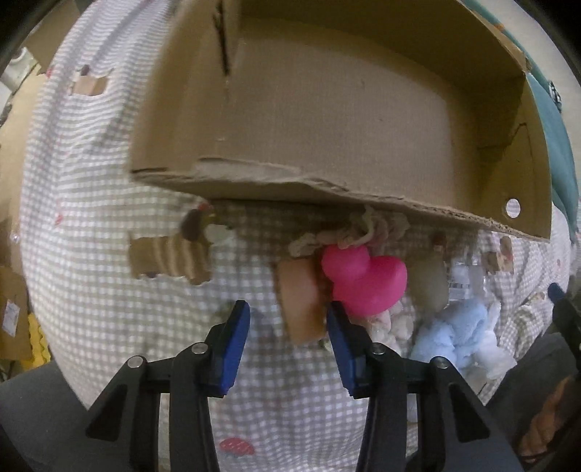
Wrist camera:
Say the depth of the surface at x=176, y=217.
Approximately 11.8 centimeters
Figure out the depth difference between the surface at x=380, y=163 and the closer surface at x=392, y=266
Approximately 4.1 centimeters
Say the depth of the surface at x=268, y=434.
Approximately 10.0 centimeters
So how far away from us is the surface at x=263, y=156 in this picture?
Approximately 13.5 centimeters
i need the depth for the surface at x=369, y=247
Approximately 12.0 centimeters
